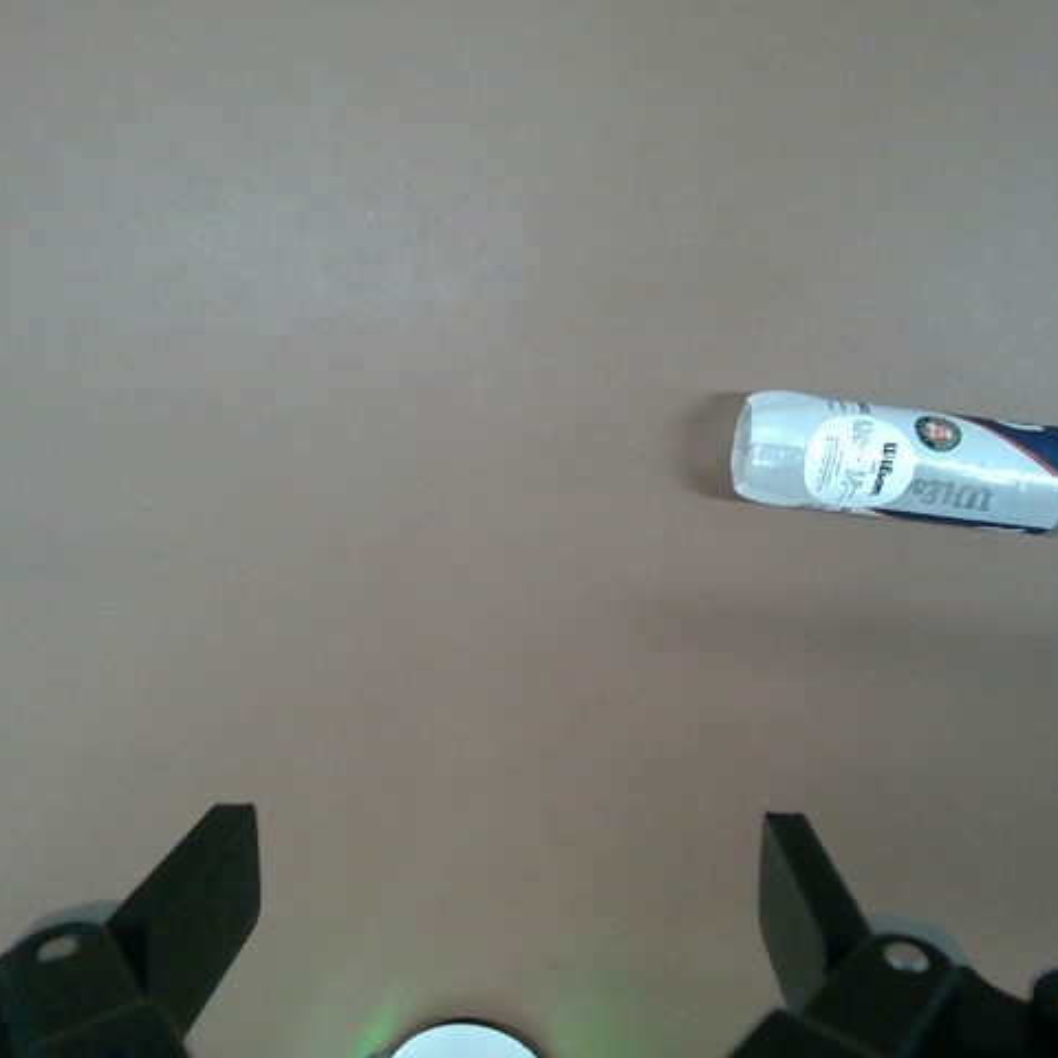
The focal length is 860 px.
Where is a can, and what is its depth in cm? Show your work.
Position in the image: (818, 452)
Opposite edges: (903, 518), (917, 411)
Apparent span = sqrt((917 - 903)^2 + (518 - 411)^2) = 108 px
Actual span: about 6.9 cm
Depth = focal length * actual span / apparent span = 860 * 6.9 / 108 = 54.9 cm
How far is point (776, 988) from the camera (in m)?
0.698
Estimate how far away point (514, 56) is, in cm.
56.2
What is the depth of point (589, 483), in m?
0.618
